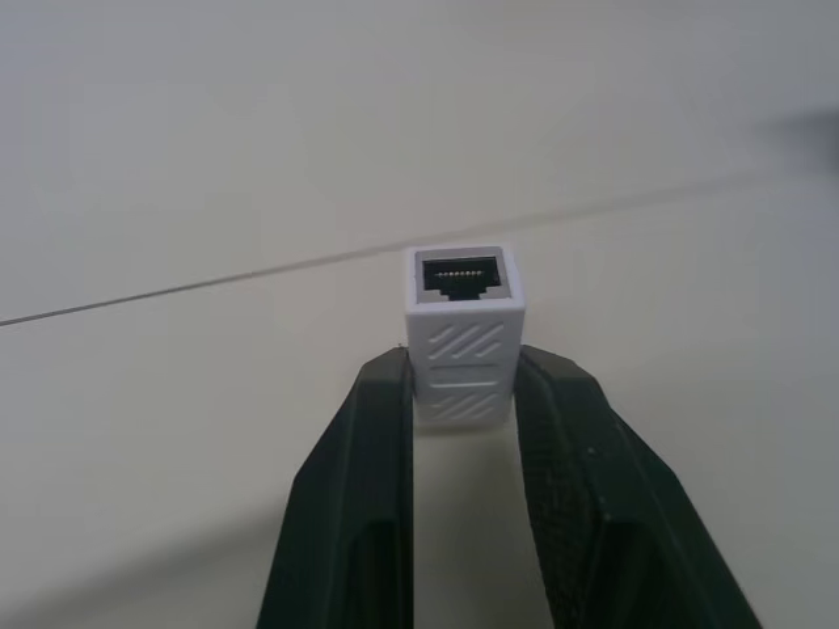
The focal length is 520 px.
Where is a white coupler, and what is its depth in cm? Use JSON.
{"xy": [462, 343], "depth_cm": 9.0}
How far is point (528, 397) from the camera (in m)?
0.086
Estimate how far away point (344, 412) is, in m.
0.074
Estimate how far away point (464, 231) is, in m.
0.166
